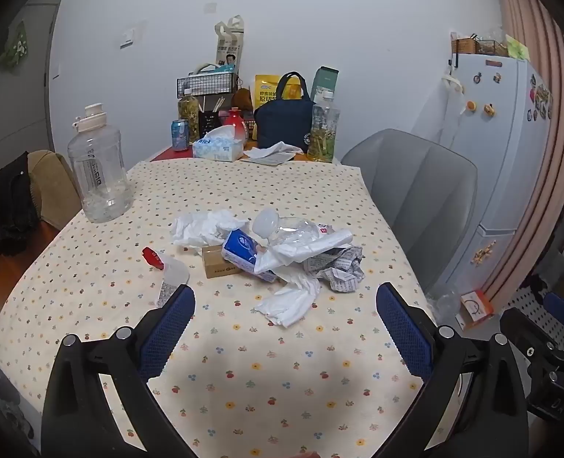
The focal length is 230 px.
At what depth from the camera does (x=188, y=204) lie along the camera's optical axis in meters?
0.422

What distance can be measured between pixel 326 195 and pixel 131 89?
46.51 inches

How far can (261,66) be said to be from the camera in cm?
85.1

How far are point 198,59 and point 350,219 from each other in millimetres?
1022

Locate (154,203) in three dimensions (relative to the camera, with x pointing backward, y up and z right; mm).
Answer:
(-416, 52, -265)

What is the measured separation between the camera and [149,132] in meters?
0.985

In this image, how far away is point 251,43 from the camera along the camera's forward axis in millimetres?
778

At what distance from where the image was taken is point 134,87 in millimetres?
830

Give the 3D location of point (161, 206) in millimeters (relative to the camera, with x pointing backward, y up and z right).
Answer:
(-411, 45, -244)

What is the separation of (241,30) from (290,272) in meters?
1.073

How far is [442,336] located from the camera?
59 millimetres

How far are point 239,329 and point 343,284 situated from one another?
0.431 ft

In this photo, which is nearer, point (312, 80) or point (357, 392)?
point (357, 392)

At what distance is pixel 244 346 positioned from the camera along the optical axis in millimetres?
204

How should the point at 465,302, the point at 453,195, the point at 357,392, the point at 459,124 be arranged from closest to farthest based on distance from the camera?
the point at 357,392 → the point at 453,195 → the point at 459,124 → the point at 465,302

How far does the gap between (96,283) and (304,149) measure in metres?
0.717

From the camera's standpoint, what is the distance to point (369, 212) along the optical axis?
45.4cm

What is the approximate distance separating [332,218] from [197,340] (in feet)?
1.026

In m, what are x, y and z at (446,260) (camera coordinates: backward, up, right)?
(-0.448, -0.081, 0.408)

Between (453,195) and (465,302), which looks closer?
(453,195)

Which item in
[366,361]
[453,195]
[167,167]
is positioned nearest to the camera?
[366,361]

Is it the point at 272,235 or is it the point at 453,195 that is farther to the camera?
the point at 453,195

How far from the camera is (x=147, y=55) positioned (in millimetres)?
743
